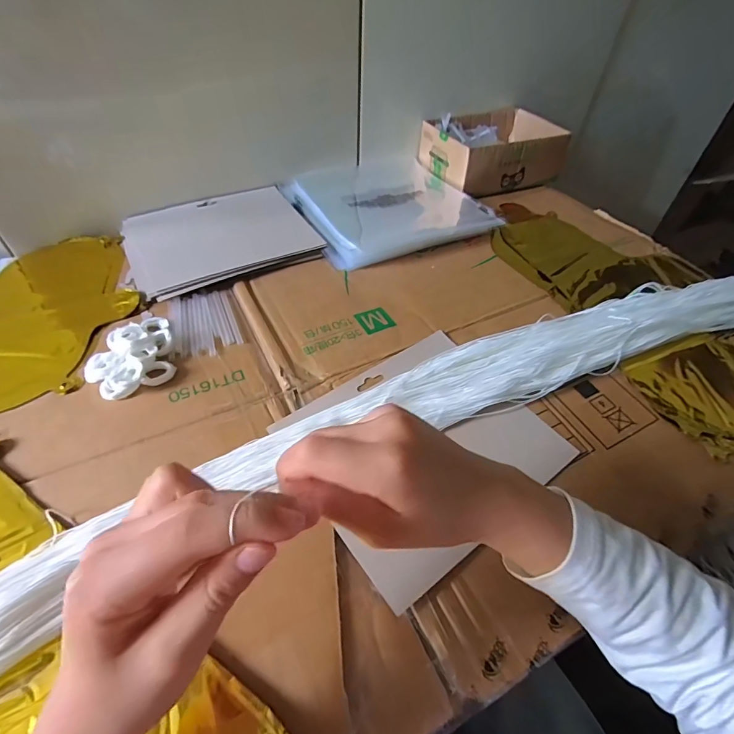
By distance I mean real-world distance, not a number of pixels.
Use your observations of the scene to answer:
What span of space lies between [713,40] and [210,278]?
4.770 ft

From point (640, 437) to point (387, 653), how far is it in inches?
10.47

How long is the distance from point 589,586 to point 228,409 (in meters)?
0.274

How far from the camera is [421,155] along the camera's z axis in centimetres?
66.1

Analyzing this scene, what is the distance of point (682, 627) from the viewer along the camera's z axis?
0.194 metres

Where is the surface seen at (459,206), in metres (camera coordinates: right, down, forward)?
(0.137, -0.239, 0.621)

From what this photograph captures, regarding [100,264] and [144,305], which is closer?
[144,305]

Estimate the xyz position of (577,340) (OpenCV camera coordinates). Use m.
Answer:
(0.193, -0.025, 0.382)

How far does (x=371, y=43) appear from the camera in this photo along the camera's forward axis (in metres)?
0.570

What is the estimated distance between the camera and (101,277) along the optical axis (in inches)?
18.06

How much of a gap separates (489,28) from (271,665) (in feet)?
2.675

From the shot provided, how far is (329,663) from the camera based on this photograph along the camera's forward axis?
23.8cm

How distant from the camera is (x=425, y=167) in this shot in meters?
0.658

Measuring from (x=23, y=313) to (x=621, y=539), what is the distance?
1.739ft

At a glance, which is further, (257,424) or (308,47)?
(308,47)

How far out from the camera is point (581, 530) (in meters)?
0.197

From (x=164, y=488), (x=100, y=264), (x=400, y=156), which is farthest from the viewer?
(x=400, y=156)

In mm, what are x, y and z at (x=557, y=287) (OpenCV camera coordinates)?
(213, -89, 467)

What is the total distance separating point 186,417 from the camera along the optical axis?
33.8 cm

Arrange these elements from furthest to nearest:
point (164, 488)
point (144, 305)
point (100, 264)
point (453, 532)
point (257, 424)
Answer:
1. point (100, 264)
2. point (144, 305)
3. point (257, 424)
4. point (453, 532)
5. point (164, 488)

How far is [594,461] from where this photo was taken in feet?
1.112

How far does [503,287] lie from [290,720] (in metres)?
0.416

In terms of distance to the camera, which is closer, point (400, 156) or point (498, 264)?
point (498, 264)
